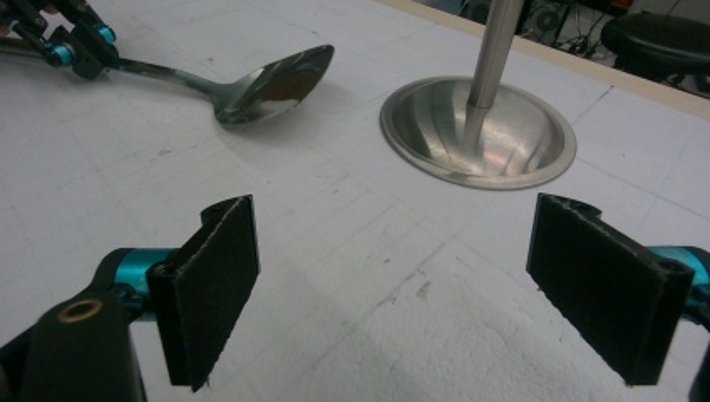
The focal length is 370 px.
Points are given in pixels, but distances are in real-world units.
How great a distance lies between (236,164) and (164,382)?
13.9cm

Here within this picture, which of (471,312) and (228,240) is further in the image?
(471,312)

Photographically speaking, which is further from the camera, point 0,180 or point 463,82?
point 463,82

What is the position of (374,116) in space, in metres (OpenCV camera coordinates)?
(0.015, -0.067, 0.290)

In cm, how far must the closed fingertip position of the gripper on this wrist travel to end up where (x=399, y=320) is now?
7.8

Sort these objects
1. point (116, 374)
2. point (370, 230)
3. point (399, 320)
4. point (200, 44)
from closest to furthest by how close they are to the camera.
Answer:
point (116, 374)
point (399, 320)
point (370, 230)
point (200, 44)

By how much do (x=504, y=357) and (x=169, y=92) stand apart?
316 mm

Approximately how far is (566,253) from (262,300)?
0.136 meters

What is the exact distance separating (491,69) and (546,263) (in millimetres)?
195

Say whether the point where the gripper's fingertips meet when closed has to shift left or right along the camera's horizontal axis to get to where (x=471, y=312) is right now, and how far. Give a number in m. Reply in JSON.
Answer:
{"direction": "right", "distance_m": 0.047}

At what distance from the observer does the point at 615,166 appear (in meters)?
0.252

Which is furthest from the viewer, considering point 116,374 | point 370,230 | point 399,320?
point 370,230

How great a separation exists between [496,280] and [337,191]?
105mm

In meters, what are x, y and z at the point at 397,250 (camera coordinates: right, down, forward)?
(0.023, 0.027, 0.199)

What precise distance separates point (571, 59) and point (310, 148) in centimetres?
32.5

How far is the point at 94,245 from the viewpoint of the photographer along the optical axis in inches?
7.79

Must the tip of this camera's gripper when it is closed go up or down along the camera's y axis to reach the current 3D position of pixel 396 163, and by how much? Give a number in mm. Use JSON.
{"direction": "up", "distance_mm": 32}

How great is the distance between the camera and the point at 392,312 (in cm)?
17.4

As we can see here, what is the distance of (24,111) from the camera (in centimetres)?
28.9

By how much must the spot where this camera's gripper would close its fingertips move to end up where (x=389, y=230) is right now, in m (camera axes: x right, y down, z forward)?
(0.011, 0.011, 0.096)

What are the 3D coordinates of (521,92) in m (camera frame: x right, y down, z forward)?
(0.142, -0.092, 0.310)

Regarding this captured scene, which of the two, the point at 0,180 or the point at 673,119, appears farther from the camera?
the point at 673,119

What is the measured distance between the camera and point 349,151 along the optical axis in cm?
25.9

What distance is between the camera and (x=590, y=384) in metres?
0.152

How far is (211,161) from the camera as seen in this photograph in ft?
0.816

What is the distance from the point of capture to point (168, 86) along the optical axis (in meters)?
0.321

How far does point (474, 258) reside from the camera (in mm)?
196
